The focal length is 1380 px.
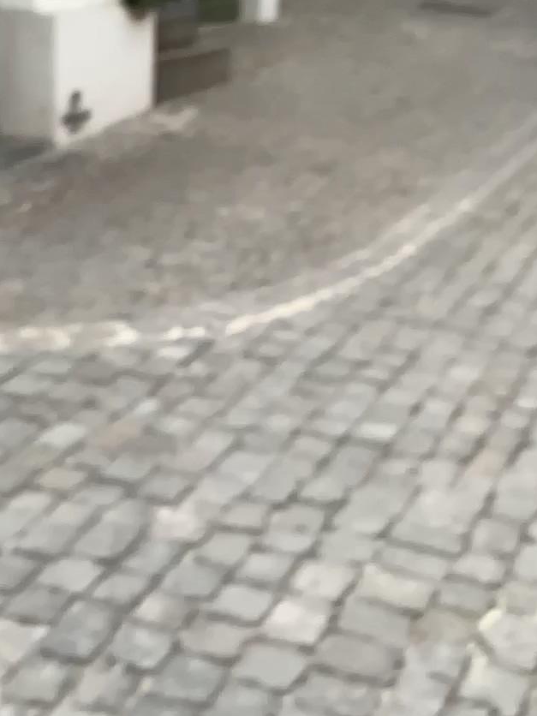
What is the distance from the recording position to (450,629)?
2.83 metres

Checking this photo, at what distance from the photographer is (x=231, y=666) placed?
2647mm

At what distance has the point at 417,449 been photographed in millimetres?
3665

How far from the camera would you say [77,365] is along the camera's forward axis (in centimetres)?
405

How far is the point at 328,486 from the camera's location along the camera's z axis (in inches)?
134

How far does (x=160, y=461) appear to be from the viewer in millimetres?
3484

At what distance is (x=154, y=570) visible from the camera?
2.97 m
